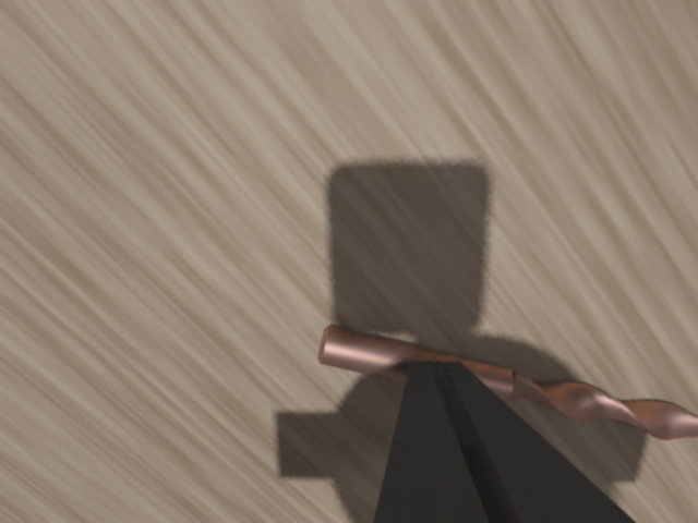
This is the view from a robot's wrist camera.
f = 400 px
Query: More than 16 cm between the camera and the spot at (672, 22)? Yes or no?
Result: No
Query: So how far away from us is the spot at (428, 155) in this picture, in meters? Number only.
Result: 0.091
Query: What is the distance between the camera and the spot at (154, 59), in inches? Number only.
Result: 3.4
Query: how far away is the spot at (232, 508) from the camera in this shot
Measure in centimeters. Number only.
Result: 12.2
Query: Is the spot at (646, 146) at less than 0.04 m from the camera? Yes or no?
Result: No
